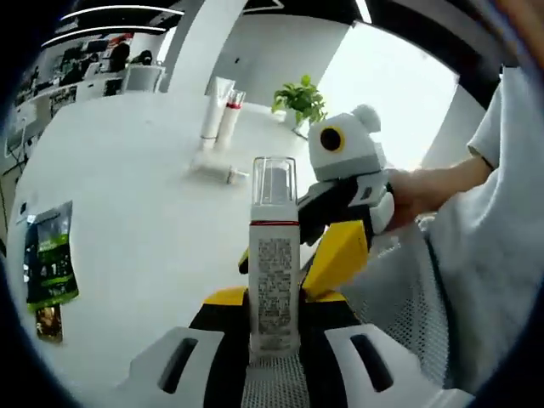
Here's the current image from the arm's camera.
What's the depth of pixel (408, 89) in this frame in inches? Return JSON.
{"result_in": 61.0}
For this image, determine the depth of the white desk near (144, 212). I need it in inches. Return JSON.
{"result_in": 8.2}
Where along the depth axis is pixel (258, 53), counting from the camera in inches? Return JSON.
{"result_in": 92.3}
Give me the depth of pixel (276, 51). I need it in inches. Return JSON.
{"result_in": 87.5}
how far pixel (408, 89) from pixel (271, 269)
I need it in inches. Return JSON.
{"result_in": 110.1}
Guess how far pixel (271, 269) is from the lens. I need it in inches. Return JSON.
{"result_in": 3.3}
